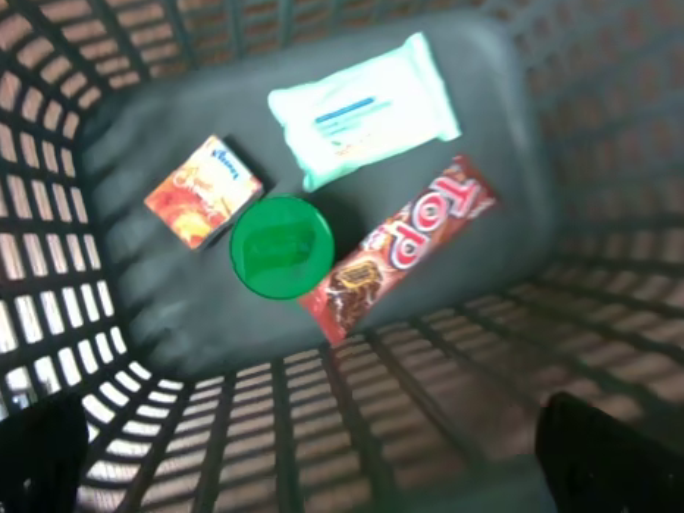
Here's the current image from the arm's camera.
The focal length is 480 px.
Q1. hand left of the grey plastic lattice basket at pixel [27, 88]? (yes/no)
A1. No.

Q2. In which horizontal direction in the image should the gripper be moved to line up with the red snack packet at pixel [457, 197]?
A2. Right.

Q3. To land on the red snack packet at pixel [457, 197], should the grey plastic lattice basket at pixel [27, 88] move up or down on screen?
A3. Down.

Q4. If the gripper moves 10 cm forward, will its fingertips overshoot the red snack packet at pixel [457, 197]? (yes/no)
A4. No.

